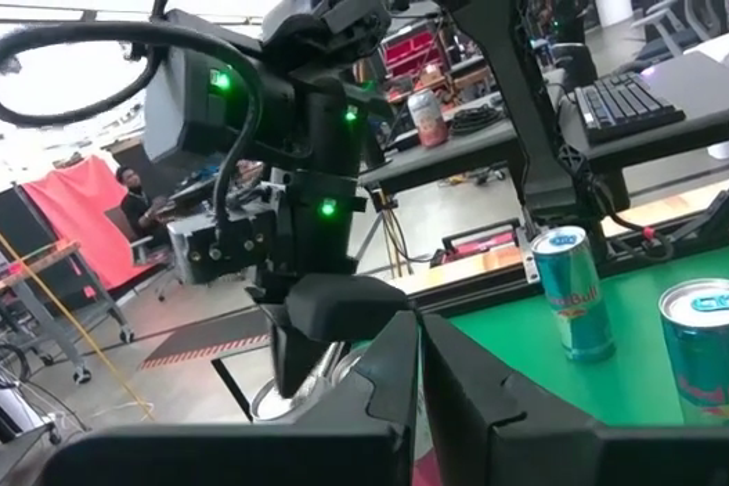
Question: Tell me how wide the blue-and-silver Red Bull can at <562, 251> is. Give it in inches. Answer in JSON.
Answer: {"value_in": 2}

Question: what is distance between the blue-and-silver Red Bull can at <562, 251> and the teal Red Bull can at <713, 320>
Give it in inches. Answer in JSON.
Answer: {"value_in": 6}

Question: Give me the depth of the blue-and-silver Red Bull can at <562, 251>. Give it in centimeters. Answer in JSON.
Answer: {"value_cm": 41}

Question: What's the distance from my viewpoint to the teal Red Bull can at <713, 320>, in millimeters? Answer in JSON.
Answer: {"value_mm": 268}

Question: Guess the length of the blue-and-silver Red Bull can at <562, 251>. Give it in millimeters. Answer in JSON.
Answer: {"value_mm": 142}

